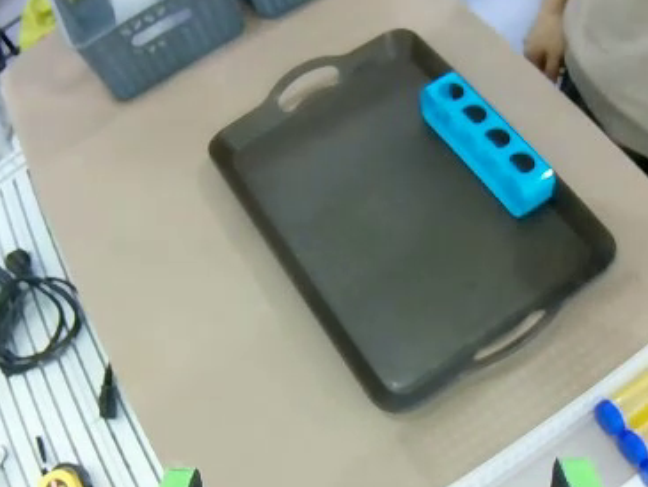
Distance of the blue four-hole rack seen at [490, 146] from the lens? Answer: 24.6 inches
Relative to the camera, is the spot at [185, 127] farther off than the spot at [400, 427]? (yes/no) Answer: yes
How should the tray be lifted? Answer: Hold it by both end handles and keep it level so nothing slides off.
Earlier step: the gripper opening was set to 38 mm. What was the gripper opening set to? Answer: The gripper opening was set to 38 mm.
In terms of distance from the camera, by what margin does the spot at [387, 80] exceed the spot at [476, 459]? Answer: 8.1 inches
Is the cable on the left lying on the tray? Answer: No, the cable is off to the left, away from the tray.
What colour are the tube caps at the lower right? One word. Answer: Blue
Depth to the spot at [327, 431], please. Answer: 23.4 inches
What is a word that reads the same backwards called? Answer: It is called a palindrome.
